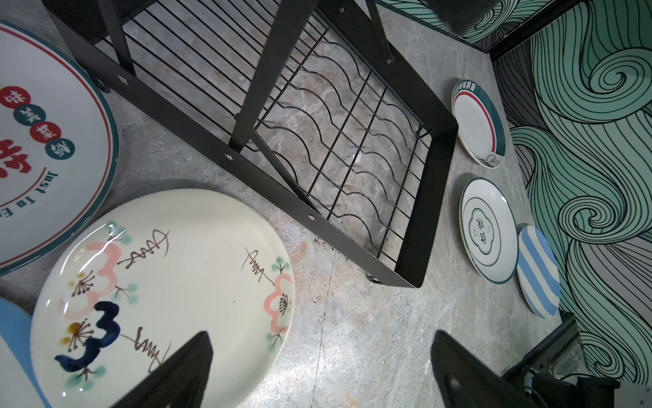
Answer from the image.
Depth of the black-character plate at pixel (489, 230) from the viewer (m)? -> 0.496 m.
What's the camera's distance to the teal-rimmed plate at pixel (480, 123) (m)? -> 0.551 m.
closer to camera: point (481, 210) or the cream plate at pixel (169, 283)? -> The cream plate at pixel (169, 283).
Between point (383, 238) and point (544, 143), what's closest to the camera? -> Point (383, 238).
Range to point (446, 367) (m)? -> 0.083 m.
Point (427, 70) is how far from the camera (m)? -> 0.500 m.
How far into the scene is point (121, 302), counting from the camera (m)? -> 0.197 m.
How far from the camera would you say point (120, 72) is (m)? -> 0.179 m.
